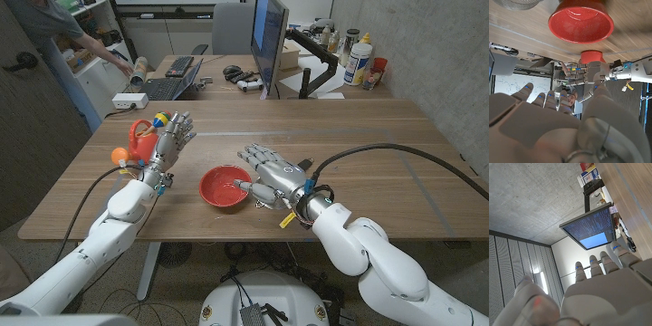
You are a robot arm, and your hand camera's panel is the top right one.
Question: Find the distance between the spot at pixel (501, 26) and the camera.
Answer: approx. 402 mm

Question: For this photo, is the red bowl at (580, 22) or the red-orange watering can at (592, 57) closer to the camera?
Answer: the red bowl

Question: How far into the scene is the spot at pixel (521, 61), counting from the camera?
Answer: approx. 2145 mm

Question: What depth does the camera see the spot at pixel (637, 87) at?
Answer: approx. 1662 mm

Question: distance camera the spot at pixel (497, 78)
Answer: approx. 1859 mm

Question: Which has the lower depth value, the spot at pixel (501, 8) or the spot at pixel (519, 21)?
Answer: the spot at pixel (501, 8)

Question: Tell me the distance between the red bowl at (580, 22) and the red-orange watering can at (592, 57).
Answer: approx. 287 mm

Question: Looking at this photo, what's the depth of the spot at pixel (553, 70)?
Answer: approx. 2761 mm

